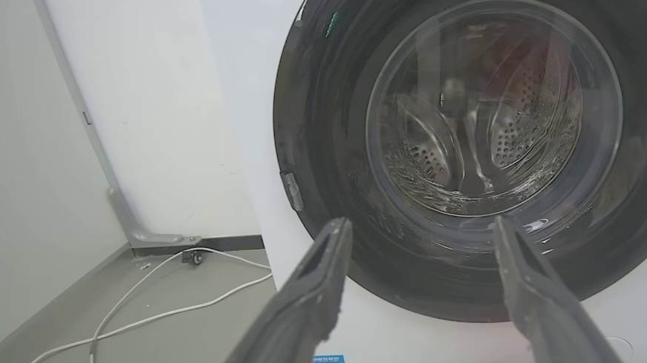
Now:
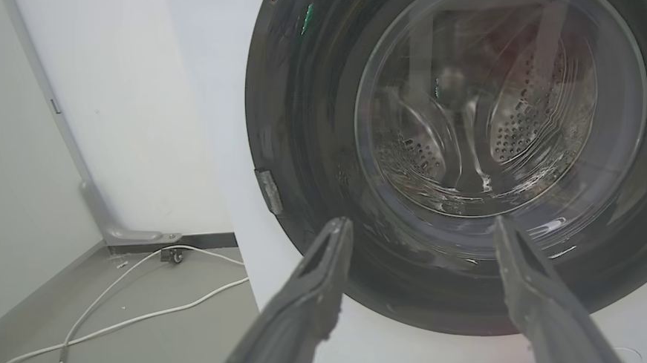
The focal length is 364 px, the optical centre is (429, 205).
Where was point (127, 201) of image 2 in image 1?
[151, 206]
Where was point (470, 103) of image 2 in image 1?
[471, 113]
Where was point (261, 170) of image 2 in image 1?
[285, 172]
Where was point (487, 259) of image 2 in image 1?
[485, 252]
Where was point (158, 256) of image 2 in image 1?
[179, 258]
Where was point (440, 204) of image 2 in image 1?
[444, 206]
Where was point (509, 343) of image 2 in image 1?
[506, 332]
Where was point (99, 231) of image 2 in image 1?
[124, 235]
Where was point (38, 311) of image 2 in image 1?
[68, 308]
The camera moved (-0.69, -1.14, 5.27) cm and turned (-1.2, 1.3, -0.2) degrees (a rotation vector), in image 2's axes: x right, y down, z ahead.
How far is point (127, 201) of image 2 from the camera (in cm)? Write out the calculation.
Match in image 1: (151, 206)
Lens distortion: too large to triangulate
Estimated depth: about 103.3 cm
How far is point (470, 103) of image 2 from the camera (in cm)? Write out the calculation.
Match in image 1: (471, 113)
Lens distortion: small
With the camera's turn undone = (471, 113) rotated by (1.2, -1.3, 0.2) degrees = (463, 105)
Parallax in x = 463 - 470 = -7 px, too small to triangulate
Estimated depth: about 41.2 cm
